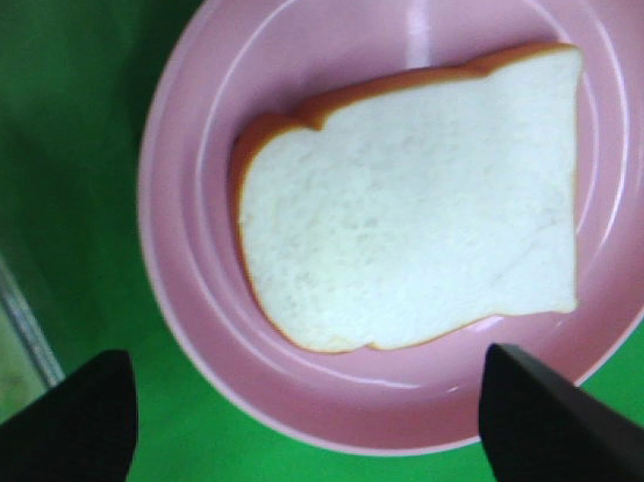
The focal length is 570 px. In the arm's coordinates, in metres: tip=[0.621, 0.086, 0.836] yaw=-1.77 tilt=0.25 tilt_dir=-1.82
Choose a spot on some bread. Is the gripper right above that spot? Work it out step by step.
Bread: at (403, 204)
Going straight down, the gripper lands at: (245, 244)
Offset right in the picture ≈ 0.056 m
Offset up in the picture ≈ 0.012 m
Picture right, in the arm's axes = (cos(yaw), sin(yaw)) = (cos(-1.77), sin(-1.77)) = (-0.198, -0.980)
Picture up, in the arm's axes = (-sin(yaw), cos(yaw)) = (0.980, -0.198)
Move = offset right × picture right + offset up × picture up = 0.056 × (-0.198, -0.980) + 0.012 × (0.980, -0.198) = (0.001, -0.057) m
New position = tip + move = (0.621, 0.086) + (0.001, -0.057) = (0.622, 0.029) m
Distance to move = √(0.001² + (-0.057)²) = 0.057 m
Lined up (within 0.02 m)? 0.057 ≥ 0.02, so no
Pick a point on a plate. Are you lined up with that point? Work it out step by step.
Plate: at (264, 47)
Going straight down, the gripper lands at: (245, 244)
Offset right in the picture ≈ 0.009 m
Offset up in the picture ≈ 0.063 m
Picture right, in the arm's axes = (cos(yaw), sin(yaw)) = (cos(-1.77), sin(-1.77)) = (-0.198, -0.980)
Picture up, in the arm's axes = (-sin(yaw), cos(yaw)) = (0.980, -0.198)
Move = offset right × picture right + offset up × picture up = 0.009 × (-0.198, -0.980) + 0.063 × (0.980, -0.198) = (0.060, -0.021) m
New position = tip + move = (0.621, 0.086) + (0.060, -0.021) = (0.681, 0.065) m
Distance to move = √(0.060² + (-0.021)²) = 0.064 m
Lined up (within 0.02 m)? 0.064 ≥ 0.02, so no
